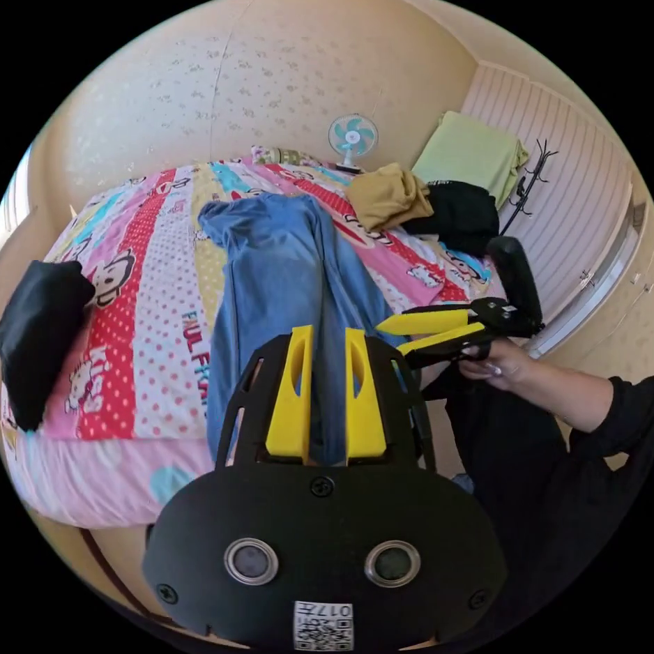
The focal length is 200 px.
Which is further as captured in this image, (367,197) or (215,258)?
(367,197)

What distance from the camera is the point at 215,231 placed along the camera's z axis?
1.317 ft

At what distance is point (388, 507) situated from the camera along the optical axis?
38mm

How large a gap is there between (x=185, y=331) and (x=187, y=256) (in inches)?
8.60

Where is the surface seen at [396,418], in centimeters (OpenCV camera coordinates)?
(2.7, 3.6, 6.9)

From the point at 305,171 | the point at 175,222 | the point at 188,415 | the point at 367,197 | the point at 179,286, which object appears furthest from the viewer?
the point at 305,171

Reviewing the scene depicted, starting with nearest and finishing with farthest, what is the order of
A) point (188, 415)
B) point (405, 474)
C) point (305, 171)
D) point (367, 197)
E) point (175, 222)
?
1. point (405, 474)
2. point (188, 415)
3. point (175, 222)
4. point (367, 197)
5. point (305, 171)

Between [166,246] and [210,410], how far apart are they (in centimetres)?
44.2

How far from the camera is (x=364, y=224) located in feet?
2.055

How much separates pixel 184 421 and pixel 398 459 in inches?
9.60

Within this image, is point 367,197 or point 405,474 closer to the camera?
point 405,474

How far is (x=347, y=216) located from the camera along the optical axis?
670 millimetres

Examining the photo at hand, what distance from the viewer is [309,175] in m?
1.042

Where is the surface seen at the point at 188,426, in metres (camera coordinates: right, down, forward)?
(-0.166, 0.116, 0.182)

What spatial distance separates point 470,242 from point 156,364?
3.429 ft

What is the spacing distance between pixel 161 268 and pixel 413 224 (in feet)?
2.618

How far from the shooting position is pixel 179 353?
0.233m

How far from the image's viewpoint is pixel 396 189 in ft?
1.739

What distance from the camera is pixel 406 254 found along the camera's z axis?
0.567 meters

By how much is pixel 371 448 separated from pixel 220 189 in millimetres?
984

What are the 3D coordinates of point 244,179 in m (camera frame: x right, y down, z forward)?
(-0.430, -0.763, 0.803)

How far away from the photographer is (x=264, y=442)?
62mm

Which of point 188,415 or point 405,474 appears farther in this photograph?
point 188,415
